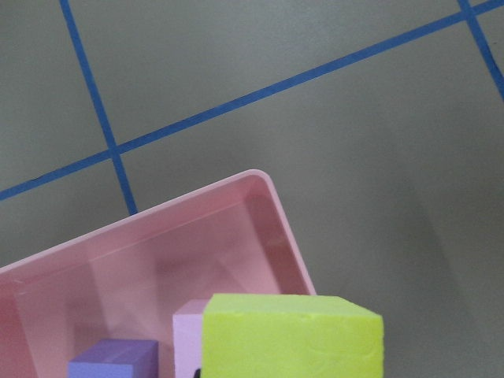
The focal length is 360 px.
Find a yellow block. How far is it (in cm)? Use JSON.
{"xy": [291, 335], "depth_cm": 11.6}
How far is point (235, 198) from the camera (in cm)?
35.2
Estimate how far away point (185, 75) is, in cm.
39.7
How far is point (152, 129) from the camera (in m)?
0.397
